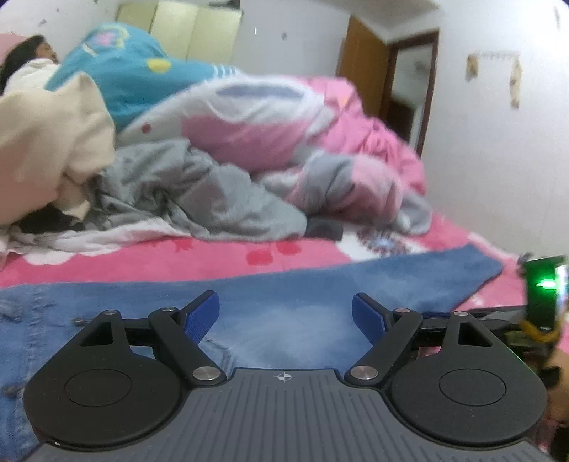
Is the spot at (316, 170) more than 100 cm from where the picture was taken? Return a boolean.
False
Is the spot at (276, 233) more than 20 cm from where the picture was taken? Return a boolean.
True
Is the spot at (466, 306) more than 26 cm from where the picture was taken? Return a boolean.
True
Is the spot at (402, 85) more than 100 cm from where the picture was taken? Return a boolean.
True
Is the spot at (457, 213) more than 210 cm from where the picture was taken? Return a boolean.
False
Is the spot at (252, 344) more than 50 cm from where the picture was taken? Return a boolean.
False
